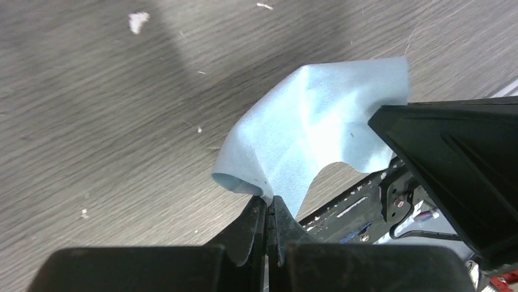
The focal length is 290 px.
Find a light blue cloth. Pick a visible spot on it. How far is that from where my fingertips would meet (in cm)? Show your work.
Where the fingertips would meet: pixel (265, 199), depth ≈ 14.9 cm
Light blue cloth: pixel (303, 130), depth ≈ 15.8 cm
Ahead = object depth − fingertip depth = 15.8 − 14.9 = 0.9 cm
Right of the fingertips ≈ 2.0 cm
Down from the fingertips ≈ -3.6 cm
Straight-line distance = √(ahead² + right² + down²) = √(0.9² + 2.0² + (-3.6)²) = 4.2 cm
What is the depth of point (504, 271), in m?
0.11
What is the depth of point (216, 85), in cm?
16.3
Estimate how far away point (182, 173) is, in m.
0.18
